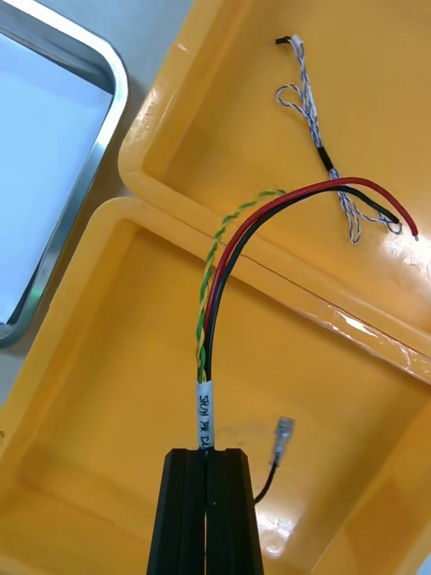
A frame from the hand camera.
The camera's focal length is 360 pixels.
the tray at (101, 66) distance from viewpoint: 26.1cm
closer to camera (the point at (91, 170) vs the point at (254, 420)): the point at (91, 170)
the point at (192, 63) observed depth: 22.1cm
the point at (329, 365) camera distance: 31.6cm
